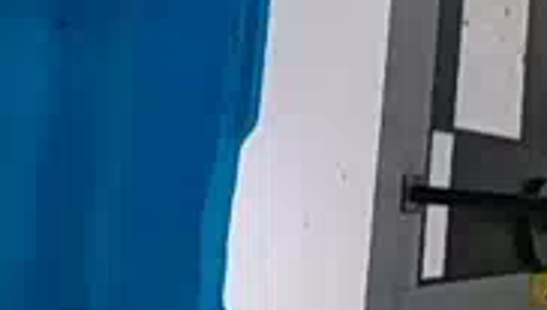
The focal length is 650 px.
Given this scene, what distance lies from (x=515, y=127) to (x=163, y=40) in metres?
1.98

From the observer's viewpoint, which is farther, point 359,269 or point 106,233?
point 359,269

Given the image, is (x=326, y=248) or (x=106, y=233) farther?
(x=326, y=248)

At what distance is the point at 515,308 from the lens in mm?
2132

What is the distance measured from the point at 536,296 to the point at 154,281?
215.9cm

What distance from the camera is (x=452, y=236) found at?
186.6 centimetres

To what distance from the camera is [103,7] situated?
0.32 m

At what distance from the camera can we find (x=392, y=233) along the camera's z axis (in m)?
1.68

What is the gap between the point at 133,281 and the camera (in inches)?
12.30

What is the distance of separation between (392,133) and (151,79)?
4.617 feet

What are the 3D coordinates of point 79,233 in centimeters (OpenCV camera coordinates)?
(-8.9, 3.6, 31.8)

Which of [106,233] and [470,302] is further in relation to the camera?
[470,302]

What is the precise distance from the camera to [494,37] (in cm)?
198.3

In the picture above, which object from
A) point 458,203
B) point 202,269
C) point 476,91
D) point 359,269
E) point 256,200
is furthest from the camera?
point 476,91

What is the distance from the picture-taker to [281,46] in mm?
399

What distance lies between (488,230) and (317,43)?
1733 millimetres

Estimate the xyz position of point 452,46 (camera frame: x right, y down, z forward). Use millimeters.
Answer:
(518, -313, 1836)

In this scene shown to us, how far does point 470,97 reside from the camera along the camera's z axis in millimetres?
1902

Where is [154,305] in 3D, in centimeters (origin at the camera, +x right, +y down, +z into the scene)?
(-5.2, 6.7, 30.3)

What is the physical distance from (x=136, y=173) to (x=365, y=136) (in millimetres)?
189

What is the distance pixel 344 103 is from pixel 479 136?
161.5 cm

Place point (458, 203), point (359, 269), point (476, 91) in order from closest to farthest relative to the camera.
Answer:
point (359, 269)
point (458, 203)
point (476, 91)

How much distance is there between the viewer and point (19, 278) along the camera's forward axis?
11.86 inches
